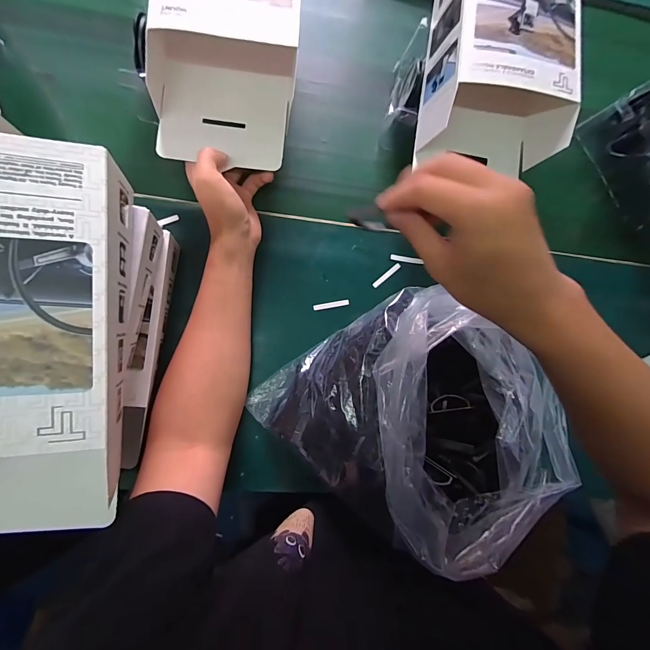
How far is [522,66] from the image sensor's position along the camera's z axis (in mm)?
336

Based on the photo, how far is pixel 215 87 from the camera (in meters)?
0.338

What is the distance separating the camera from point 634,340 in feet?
1.856

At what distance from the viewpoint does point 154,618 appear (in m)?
0.216

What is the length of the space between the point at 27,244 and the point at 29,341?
5.3cm

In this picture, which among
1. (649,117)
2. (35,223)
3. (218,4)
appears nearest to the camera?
(35,223)

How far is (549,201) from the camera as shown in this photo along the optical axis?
1.849ft

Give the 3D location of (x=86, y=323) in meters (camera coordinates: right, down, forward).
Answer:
(-0.135, -0.001, 0.190)

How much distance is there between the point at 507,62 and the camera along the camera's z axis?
0.334 meters

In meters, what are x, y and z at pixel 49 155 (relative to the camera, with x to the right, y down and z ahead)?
(-0.151, -0.093, 0.184)

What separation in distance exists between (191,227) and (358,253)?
212mm

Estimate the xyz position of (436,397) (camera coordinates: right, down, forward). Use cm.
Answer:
(13.7, 8.9, 41.3)

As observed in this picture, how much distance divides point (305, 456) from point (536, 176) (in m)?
0.581

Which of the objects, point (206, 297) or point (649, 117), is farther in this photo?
point (649, 117)

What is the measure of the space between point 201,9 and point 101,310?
11.53 inches

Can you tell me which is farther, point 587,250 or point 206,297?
point 587,250

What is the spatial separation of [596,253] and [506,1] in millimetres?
389

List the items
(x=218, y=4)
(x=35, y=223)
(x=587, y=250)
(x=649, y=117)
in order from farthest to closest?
(x=587, y=250), (x=649, y=117), (x=218, y=4), (x=35, y=223)

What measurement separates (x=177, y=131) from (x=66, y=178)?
207mm

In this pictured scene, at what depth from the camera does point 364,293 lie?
43.3 centimetres

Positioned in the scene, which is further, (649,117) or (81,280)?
(649,117)

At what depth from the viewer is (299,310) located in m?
0.421

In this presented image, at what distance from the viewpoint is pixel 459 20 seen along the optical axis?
34.3cm
